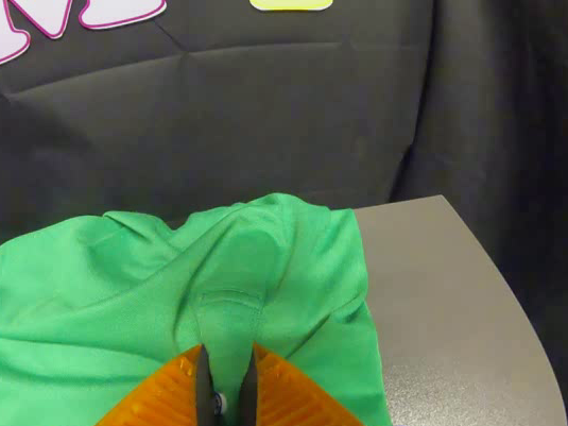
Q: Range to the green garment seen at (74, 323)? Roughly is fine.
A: 14 cm.
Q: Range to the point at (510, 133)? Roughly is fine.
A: 56 cm.
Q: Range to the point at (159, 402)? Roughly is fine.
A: 9 cm.
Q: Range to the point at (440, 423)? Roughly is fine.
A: 12 cm.
